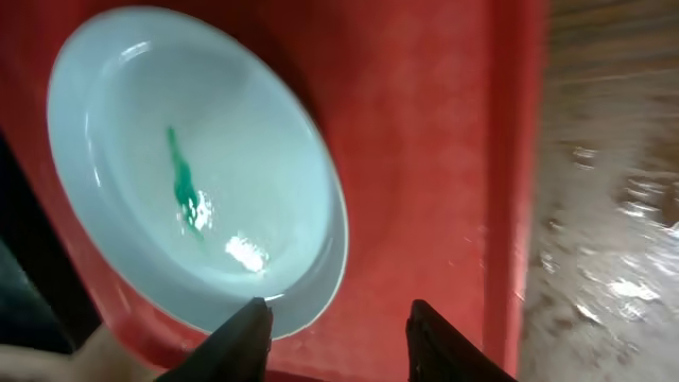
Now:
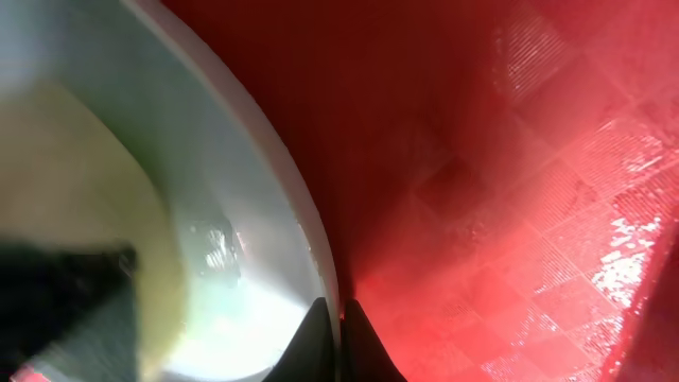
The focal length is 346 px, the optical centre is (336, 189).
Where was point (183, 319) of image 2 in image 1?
[241, 219]
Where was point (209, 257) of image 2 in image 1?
[260, 167]
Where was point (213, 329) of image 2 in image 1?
[260, 223]
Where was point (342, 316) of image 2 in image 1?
on the gripper
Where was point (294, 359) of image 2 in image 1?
on the gripper
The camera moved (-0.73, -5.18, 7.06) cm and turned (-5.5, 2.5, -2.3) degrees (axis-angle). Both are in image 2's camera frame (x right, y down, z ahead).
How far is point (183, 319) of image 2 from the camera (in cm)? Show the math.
Match in image 1: (241, 219)
Lens distortion: small
With the camera's turn undone = (241, 219) rotated by (5.5, -2.5, 2.3) degrees = (224, 182)
Disparity in y = 182 - 319 = -137 px
Pixels from centre = 182 - 189 = -7 px
Depth = (focal length * move down - pixels from centre * move ahead) / disparity = (346 * (-5.18) - (-7) * 7.06) / (-137) = (-1792.28 - (-49.42)) / (-137) = -1742.86 / (-137) = 12.7 cm
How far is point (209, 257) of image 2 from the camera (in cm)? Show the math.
Match in image 1: (260, 167)
Lens distortion: small
With the camera's turn undone = (260, 167) rotated by (5.5, -2.5, 2.3) degrees = (245, 130)
Disparity in y = 130 - 257 = -127 px
Pixels from centre = 130 - 189 = -59 px
Depth = (focal length * move down - pixels from centre * move ahead) / disparity = (346 * (-5.18) - (-59) * 7.06) / (-127) = (-1792.28 - (-416.54)) / (-127) = -1375.74 / (-127) = 10.8 cm
